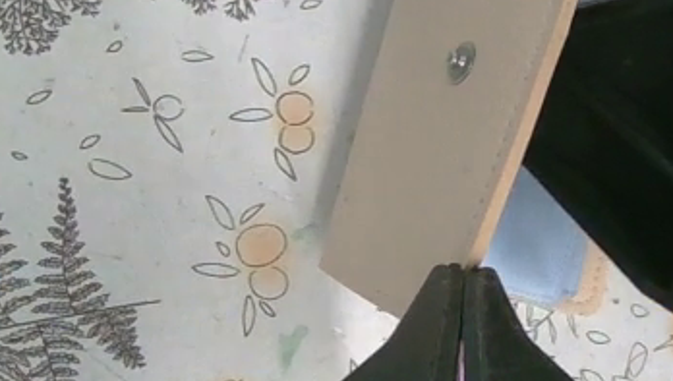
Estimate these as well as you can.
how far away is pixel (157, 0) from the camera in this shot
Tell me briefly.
The estimated depth of pixel (157, 0) from the camera is 220 millimeters.
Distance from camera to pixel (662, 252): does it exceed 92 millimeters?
Yes
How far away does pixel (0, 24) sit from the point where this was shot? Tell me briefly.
The depth of pixel (0, 24) is 214 millimeters.
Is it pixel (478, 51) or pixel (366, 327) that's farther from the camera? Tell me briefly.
Of pixel (478, 51) and pixel (366, 327), the more distant from the viewpoint is pixel (366, 327).
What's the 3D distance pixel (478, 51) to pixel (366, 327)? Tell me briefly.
The actual distance between pixel (478, 51) and pixel (366, 327) is close to 92 millimeters.
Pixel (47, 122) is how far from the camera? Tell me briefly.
The estimated depth of pixel (47, 122) from the camera is 215 millimeters.
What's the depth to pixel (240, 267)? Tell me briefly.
The estimated depth of pixel (240, 267) from the camera is 221 millimeters.
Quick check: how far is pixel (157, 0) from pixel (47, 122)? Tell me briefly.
A string stretched from pixel (157, 0) to pixel (47, 122) would measure 40 millimeters.
